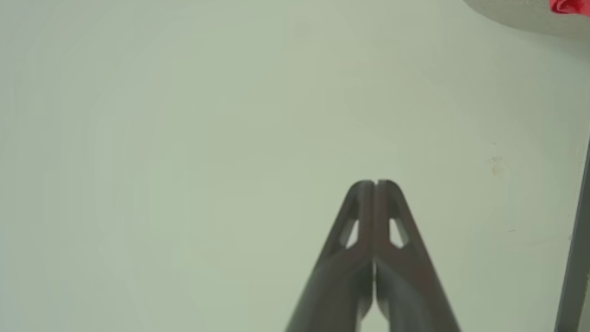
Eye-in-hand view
camera range to point (563, 56) - 55.1 cm
direct distance point (408, 6)–point (559, 180) - 38.1 cm
nearest pick (point (408, 6), point (559, 180)) - Point (408, 6)
spatial distance point (266, 74) to point (122, 120) - 20.3 cm
point (571, 154) camera depth - 60.9 cm
